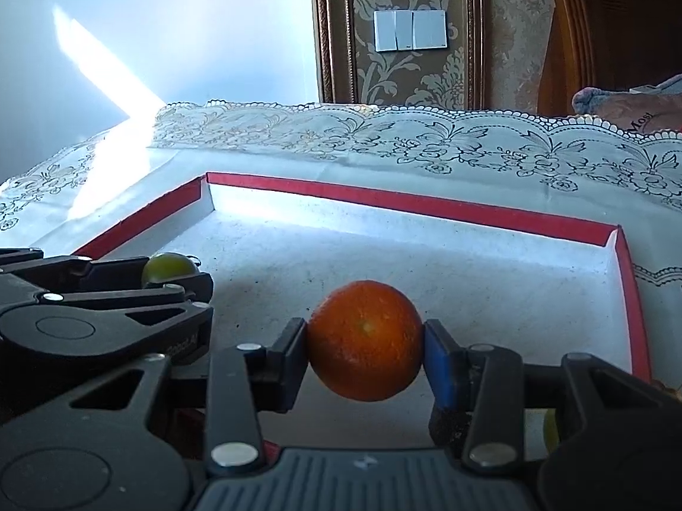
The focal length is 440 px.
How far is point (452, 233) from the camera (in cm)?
28.5
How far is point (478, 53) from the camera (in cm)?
99.2
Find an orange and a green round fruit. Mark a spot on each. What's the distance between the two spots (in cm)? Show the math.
Orange: at (365, 332), depth ≈ 13.0 cm
Green round fruit: at (168, 265), depth ≈ 21.5 cm
Gap in the image plane ≈ 10.4 cm
Depth gap = 21.5 − 13.0 = 8.5 cm
Total distance = √(gap in the image plane² + depth gap²) = √(10.4² + 8.5²) = 13.4 cm
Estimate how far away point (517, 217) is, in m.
0.269
